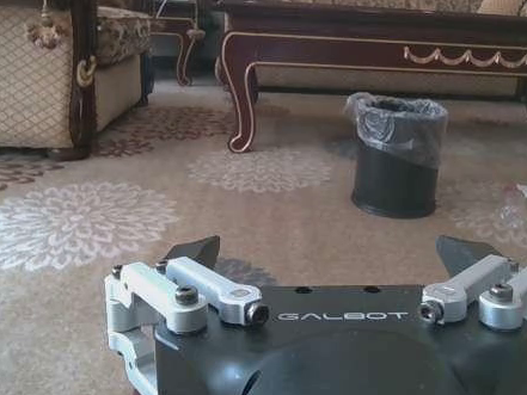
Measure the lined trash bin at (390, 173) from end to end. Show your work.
Real size: about 31.9 cm
Endpoints: (386, 216), (398, 99)
Size in pixels = sqrt((398 - 386)^2 + (216 - 99)^2) = 118 px
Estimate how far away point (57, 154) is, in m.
1.42
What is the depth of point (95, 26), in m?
1.44
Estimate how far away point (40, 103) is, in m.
1.34
